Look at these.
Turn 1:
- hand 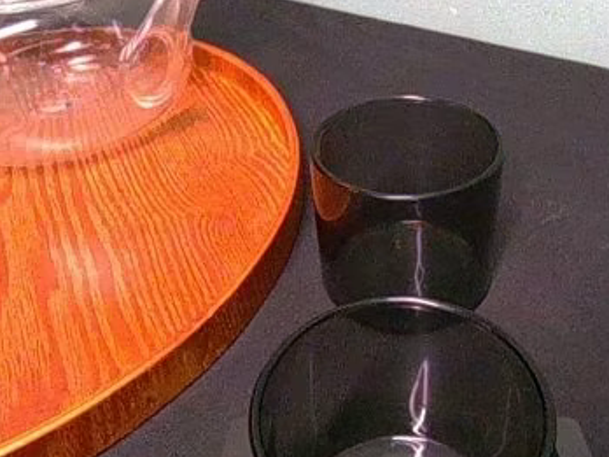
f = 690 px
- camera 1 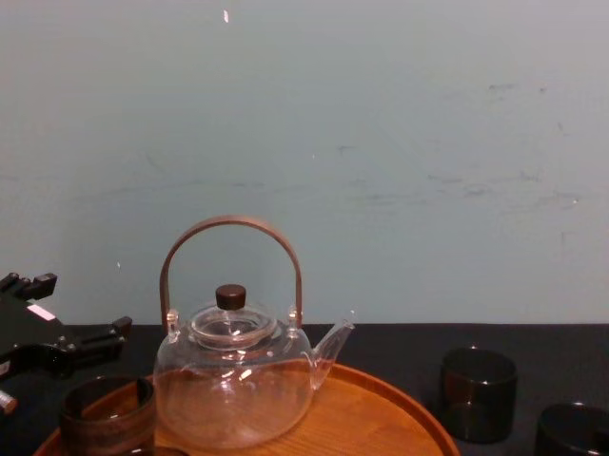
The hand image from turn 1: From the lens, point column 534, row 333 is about 23.2 centimetres away.
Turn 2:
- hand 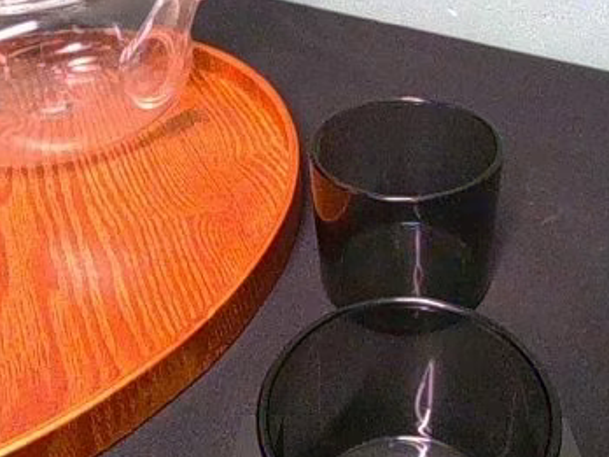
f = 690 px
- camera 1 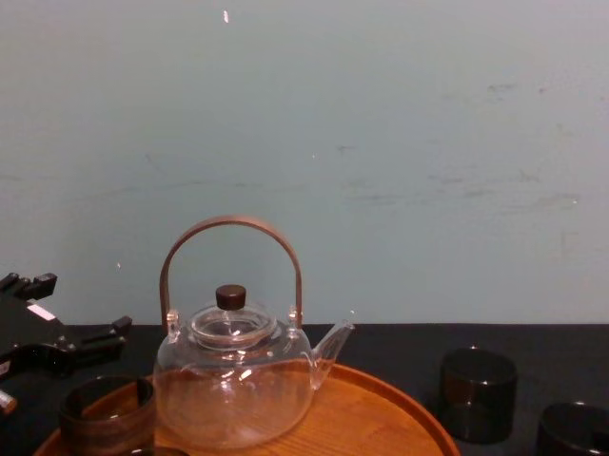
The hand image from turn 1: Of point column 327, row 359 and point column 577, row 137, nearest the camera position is point column 327, row 359.
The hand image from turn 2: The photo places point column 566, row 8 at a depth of 39.0 centimetres.
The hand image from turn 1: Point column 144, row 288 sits 26.5 centimetres from the camera.
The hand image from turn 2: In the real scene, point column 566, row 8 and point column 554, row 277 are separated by 20.9 centimetres, point to point.
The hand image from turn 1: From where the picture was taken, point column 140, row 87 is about 32.1 centimetres away.
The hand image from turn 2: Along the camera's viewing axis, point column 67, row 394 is 22.8 centimetres out.
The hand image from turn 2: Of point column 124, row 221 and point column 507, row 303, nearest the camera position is point column 507, row 303.
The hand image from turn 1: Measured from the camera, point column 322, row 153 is 24.1 centimetres away.
